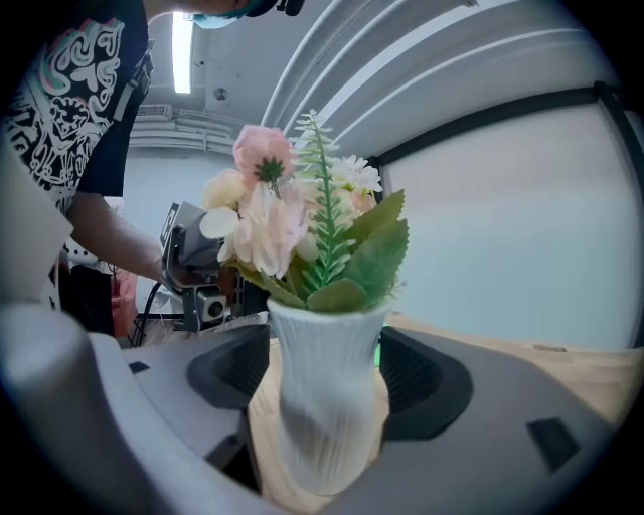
What's the distance from my viewpoint to the spot at (388, 122) in cm? Number only. 73.2
What's the distance from my viewpoint to the spot at (376, 158) in cm? Number only. 107.3
What's the distance from my viewpoint to the spot at (455, 199) in cm? Number only. 69.3
What's the distance from my viewpoint to the spot at (422, 279) in cm? Number only. 88.1
What's the distance from my viewpoint to the spot at (401, 323) in cm? Number only. 53.6
What's the distance from my viewpoint to the spot at (394, 146) in cm? Number only. 92.4
